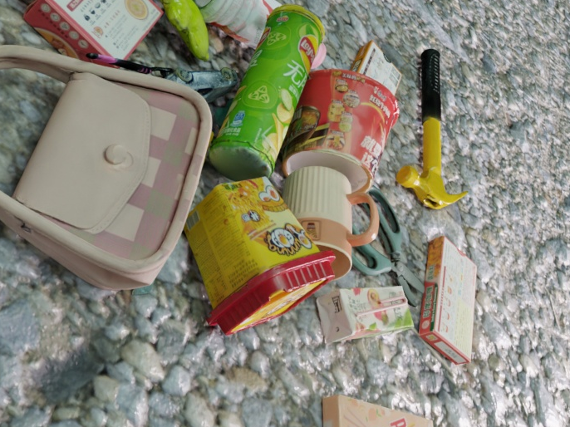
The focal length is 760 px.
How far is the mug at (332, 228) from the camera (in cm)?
84.6
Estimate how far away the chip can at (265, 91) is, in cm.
85.0
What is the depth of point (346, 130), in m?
0.855
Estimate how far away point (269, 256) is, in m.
0.700
